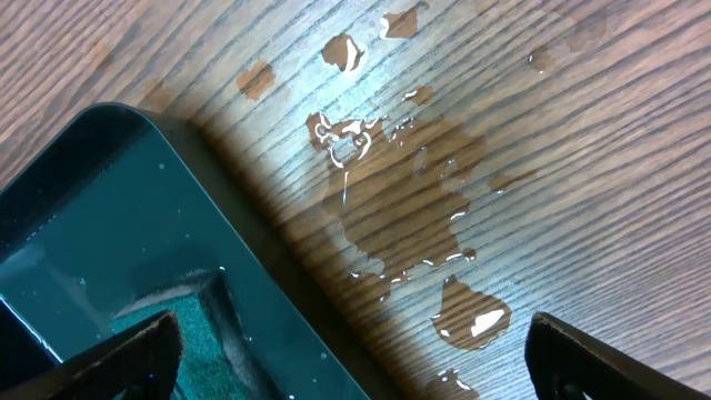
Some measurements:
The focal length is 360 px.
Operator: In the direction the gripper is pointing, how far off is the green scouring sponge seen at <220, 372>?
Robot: Close to 0.056 m.
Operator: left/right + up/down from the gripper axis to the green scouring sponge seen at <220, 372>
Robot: Move the gripper 0.067 m left and 0.085 m down.
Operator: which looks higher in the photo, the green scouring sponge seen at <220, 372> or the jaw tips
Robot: The jaw tips are higher in the photo.
